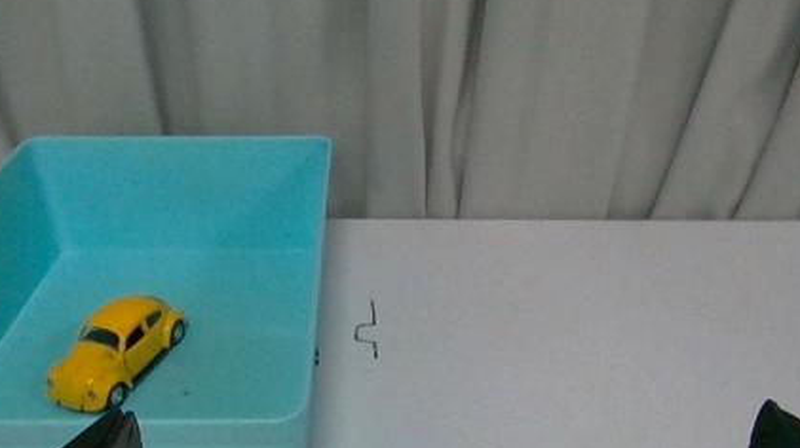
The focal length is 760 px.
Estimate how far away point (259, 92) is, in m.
0.599
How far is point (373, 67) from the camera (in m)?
0.584
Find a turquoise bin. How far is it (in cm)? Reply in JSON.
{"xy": [18, 262], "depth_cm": 56.1}
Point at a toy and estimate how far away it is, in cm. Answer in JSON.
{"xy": [132, 331], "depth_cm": 46.5}
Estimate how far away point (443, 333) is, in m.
0.545
